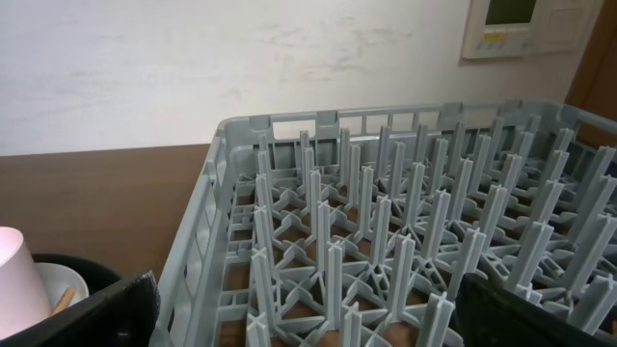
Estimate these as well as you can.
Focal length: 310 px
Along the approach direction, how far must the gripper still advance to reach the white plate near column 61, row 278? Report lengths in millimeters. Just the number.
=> 142
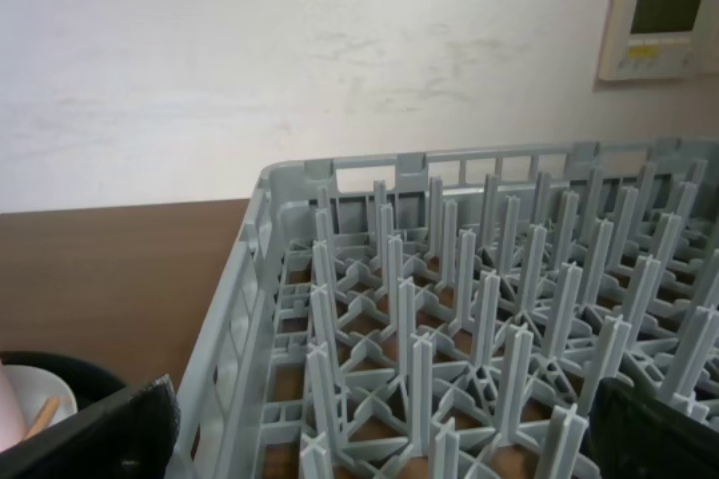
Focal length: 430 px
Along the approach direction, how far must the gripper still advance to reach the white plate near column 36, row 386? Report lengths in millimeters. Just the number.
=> 156
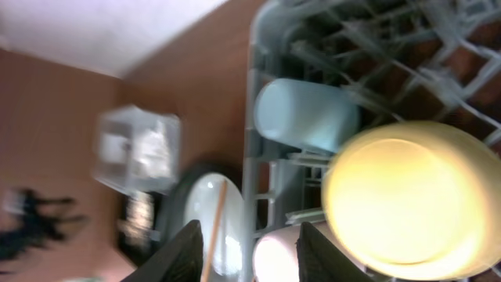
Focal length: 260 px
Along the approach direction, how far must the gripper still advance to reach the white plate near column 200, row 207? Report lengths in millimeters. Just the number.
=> 322
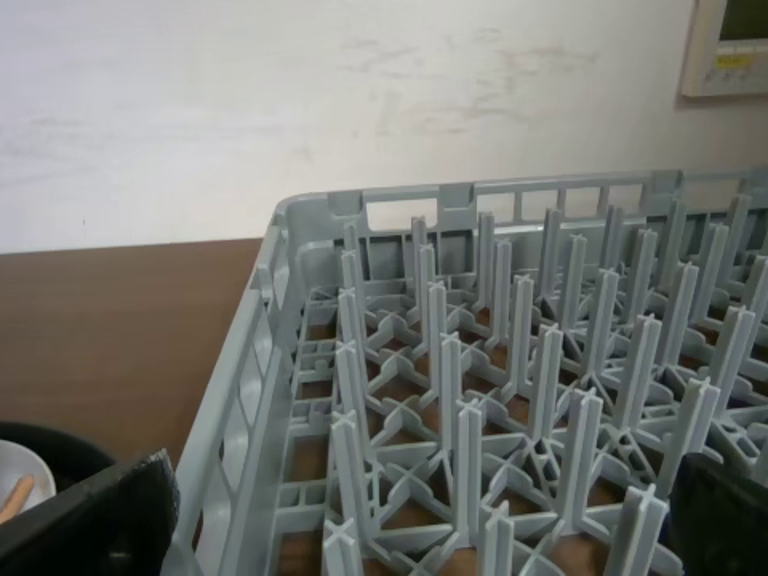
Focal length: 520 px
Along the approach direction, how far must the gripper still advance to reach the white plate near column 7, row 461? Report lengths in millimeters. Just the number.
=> 156
